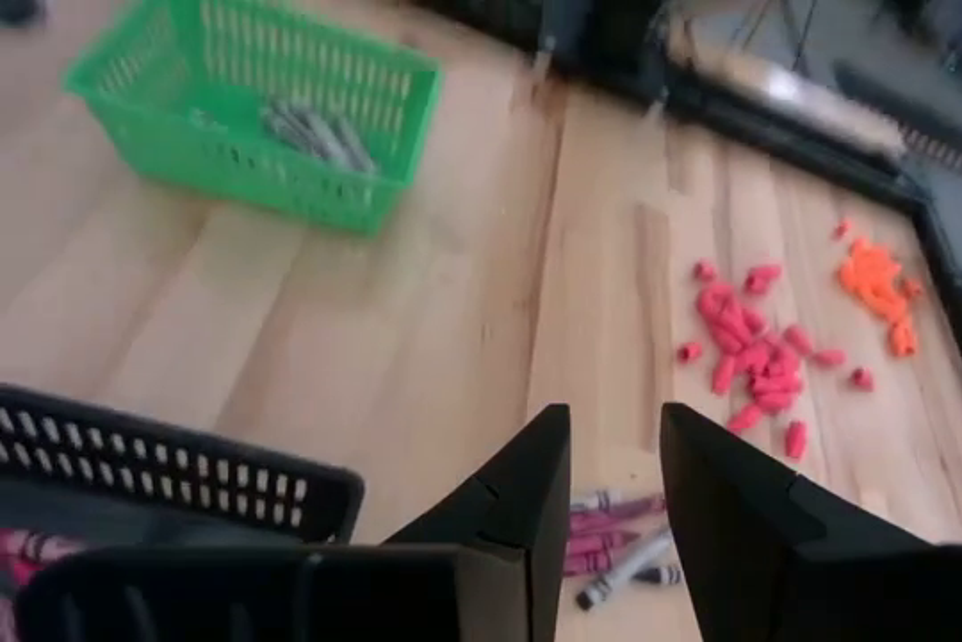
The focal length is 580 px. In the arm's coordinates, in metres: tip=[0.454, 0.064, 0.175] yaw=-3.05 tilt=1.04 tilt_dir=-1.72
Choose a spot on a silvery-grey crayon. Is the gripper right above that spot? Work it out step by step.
Silvery-grey crayon: at (611, 580)
Going straight down, the gripper lands at: (430, 603)
Error right in the picture ~ 0.084 m
Error up in the picture ~ 0.015 m
Picture right, in the arm's axes = (cos(yaw), sin(yaw)) = (cos(-3.05), sin(-3.05)) = (-0.996, -0.091)
Picture up, in the arm's axes = (-sin(yaw), cos(yaw)) = (0.091, -0.996)
Move = error right * picture right + error up * picture up = 0.084 * (-0.996, -0.091) + 0.015 * (0.091, -0.996) = (-0.082, -0.023) m
New position = tip + move = (0.454, 0.064) + (-0.082, -0.023) = (0.372, 0.041) m
Length of the move = sqrt((-0.082)**2 + (-0.023)**2) = 0.085 m
Lined up (within 0.02 m)? 0.085 >= 0.02, so no
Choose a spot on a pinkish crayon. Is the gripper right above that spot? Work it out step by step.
Pinkish crayon: at (592, 543)
Going straight down, the gripper lands at: (430, 603)
Error right in the picture ~ 0.073 m
Error up in the picture ~ 0.031 m
Picture right, in the arm's axes = (cos(yaw), sin(yaw)) = (cos(-3.05), sin(-3.05)) = (-0.996, -0.091)
Picture up, in the arm's axes = (-sin(yaw), cos(yaw)) = (0.091, -0.996)
Move = error right * picture right + error up * picture up = 0.073 * (-0.996, -0.091) + 0.031 * (0.091, -0.996) = (-0.070, -0.038) m
New position = tip + move = (0.454, 0.064) + (-0.070, -0.038) = (0.384, 0.026) m
Length of the move = sqrt((-0.070)**2 + (-0.038)**2) = 0.080 m
Lined up (within 0.02 m)? 0.080 >= 0.02, so no
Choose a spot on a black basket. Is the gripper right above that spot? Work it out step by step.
Black basket: at (89, 452)
Going straight down, the gripper lands at: (430, 603)
Error right in the picture ~ -0.133 m
Error up in the picture ~ 0.033 m
Picture right, in the arm's axes = (cos(yaw), sin(yaw)) = (cos(-3.05), sin(-3.05)) = (-0.996, -0.091)
Picture up, in the arm's axes = (-sin(yaw), cos(yaw)) = (0.091, -0.996)
Move = error right * picture right + error up * picture up = -0.133 * (-0.996, -0.091) + 0.033 * (0.091, -0.996) = (0.135, -0.021) m
New position = tip + move = (0.454, 0.064) + (0.135, -0.021) = (0.589, 0.043) m
Length of the move = sqrt(0.135**2 + (-0.021)**2) = 0.137 m
Lined up (within 0.02 m)? 0.137 >= 0.02, so no
